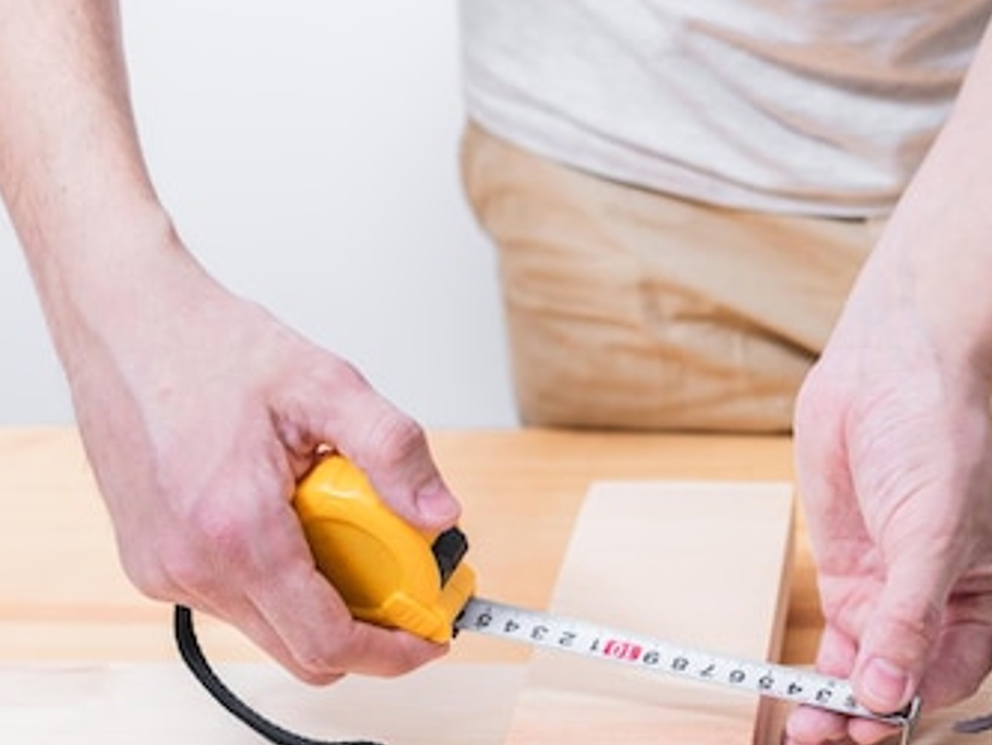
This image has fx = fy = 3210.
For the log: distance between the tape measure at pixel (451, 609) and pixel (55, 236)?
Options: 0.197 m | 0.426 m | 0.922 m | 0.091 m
0.197 m
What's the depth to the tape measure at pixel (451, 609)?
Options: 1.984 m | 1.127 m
1.127 m
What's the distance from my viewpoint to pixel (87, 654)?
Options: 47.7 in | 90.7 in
47.7 in
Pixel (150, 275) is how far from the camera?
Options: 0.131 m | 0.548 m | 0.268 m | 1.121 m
1.121 m
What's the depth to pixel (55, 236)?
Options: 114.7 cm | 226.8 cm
114.7 cm
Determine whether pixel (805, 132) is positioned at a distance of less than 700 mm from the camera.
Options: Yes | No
No
